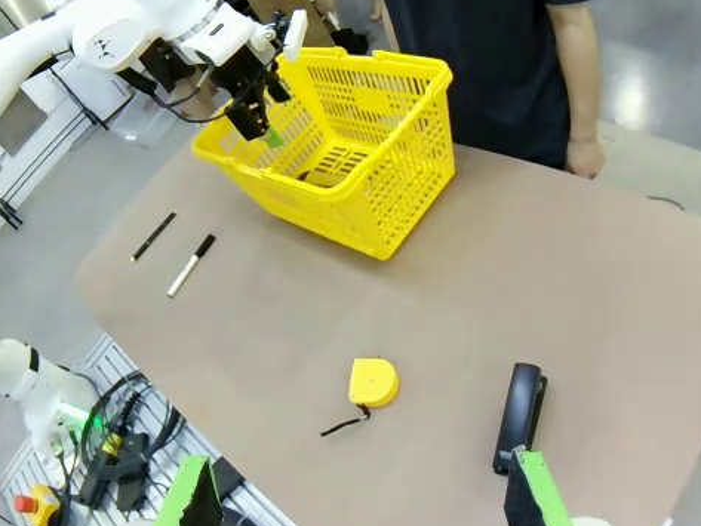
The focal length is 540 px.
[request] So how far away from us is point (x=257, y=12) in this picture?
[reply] Approximately 215.9 cm
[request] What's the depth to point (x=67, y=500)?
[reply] Approximately 89.1 cm
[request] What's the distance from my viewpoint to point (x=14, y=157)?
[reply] Approximately 367.1 cm
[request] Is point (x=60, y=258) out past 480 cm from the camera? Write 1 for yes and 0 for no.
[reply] 0
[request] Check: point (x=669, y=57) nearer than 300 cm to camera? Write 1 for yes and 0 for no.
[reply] 1
